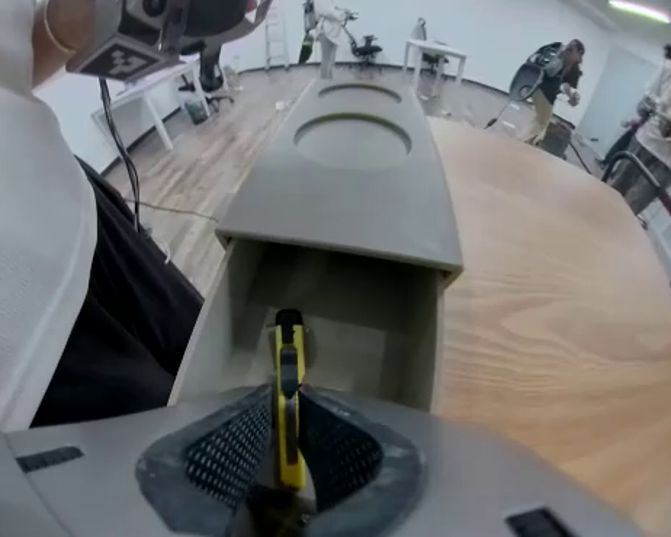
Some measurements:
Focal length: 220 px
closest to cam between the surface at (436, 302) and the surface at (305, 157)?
surface at (436, 302)
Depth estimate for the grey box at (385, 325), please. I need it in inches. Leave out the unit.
5.7
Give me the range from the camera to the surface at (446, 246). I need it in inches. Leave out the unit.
3.8
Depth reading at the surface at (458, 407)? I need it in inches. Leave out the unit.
5.0
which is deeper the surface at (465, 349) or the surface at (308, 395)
surface at (465, 349)
